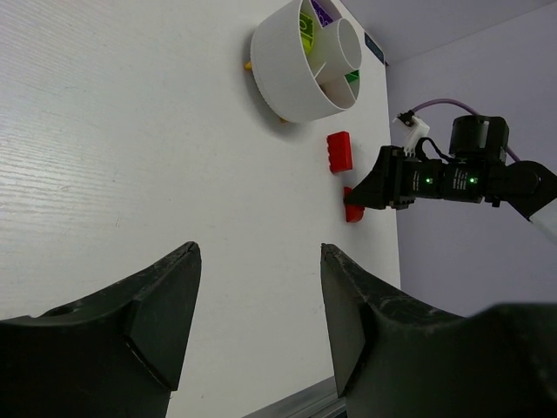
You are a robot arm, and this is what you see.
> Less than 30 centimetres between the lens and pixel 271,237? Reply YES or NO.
NO
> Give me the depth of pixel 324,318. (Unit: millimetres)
About 516 millimetres.
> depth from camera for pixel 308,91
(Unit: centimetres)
Pixel 308,91 sits about 40.1 centimetres away.
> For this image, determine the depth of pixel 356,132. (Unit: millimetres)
The camera is 677 millimetres from pixel 356,132.
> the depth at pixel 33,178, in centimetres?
Roughly 25.0 centimetres.
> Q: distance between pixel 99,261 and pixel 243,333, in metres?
Estimated: 0.184 metres.
